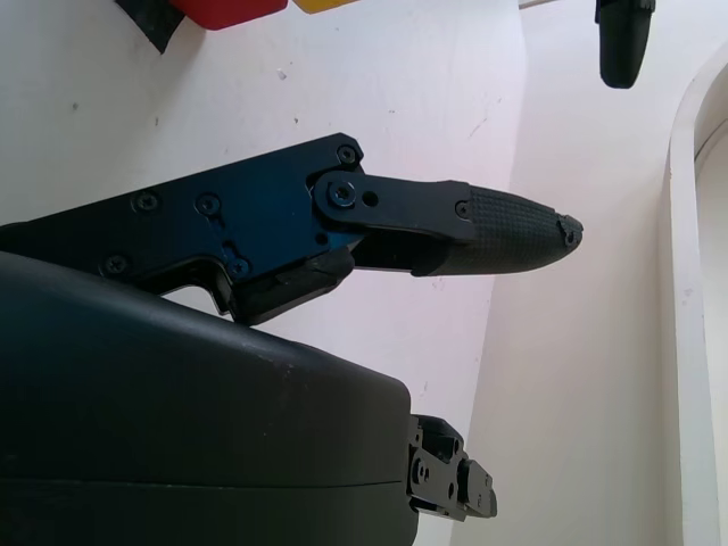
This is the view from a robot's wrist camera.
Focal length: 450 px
Input: Relative to the camera, is point column 578, row 92 nearer than point column 96, row 117? Reply YES or NO.
Output: NO.
Input: Say the depth of point column 46, row 71. I need it in centimetres.
Output: 14.5
Input: Depth estimate for point column 667, row 430, please. I need it in centimetres.
Output: 61.3
Input: Distance between point column 667, row 430 and point column 430, row 57 please
I need it in centimetres.
Output: 58.3
Input: Range to point column 701, row 77 (centimetres)?
Output: 72.2
